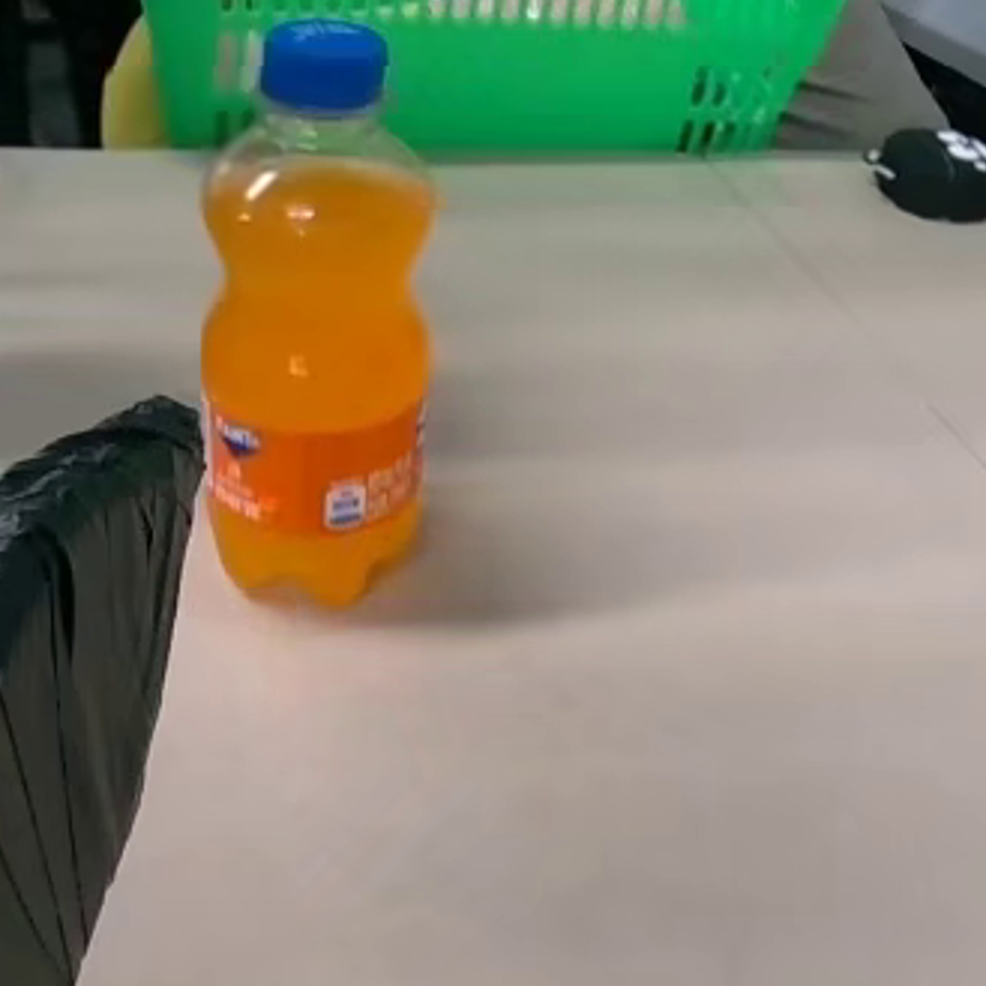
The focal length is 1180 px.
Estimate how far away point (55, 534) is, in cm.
7.3
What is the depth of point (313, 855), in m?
0.26
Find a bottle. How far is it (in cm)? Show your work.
Location: (319, 202)
Edge pixels: (311, 600), (322, 22)
Size in pixels = √((322 − 311)² + (600 − 22)²) = 578 px
Physical size ≈ 15.3 cm
Distance = focal length × physical size / size in pixels = 1180 × 15.3 / 578 = 31.2 cm
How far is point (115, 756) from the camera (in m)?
0.08
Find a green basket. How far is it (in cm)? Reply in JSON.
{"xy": [639, 37], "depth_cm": 60.7}
